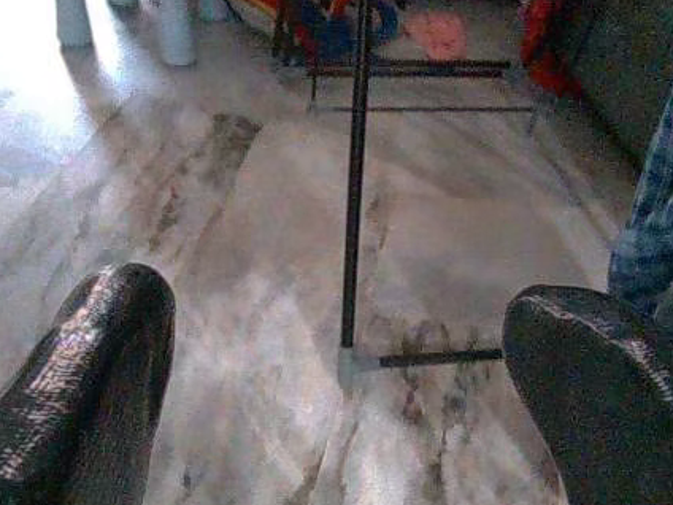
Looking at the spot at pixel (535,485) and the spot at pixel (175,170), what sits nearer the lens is the spot at pixel (535,485).
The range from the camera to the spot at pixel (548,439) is nine centimetres.
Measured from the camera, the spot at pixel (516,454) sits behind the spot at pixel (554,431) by seventy-five centimetres.
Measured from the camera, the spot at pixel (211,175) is one hundred sixteen centimetres away.
